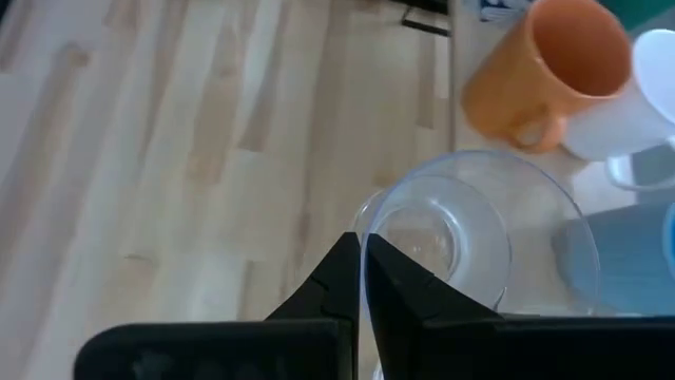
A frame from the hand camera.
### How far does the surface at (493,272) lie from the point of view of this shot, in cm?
14.5 centimetres

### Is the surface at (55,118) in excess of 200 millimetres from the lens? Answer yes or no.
yes

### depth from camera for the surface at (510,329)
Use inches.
1.4 inches

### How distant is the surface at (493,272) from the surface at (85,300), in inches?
15.0 inches

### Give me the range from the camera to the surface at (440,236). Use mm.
146 millimetres

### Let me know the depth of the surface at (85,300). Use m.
0.341 metres

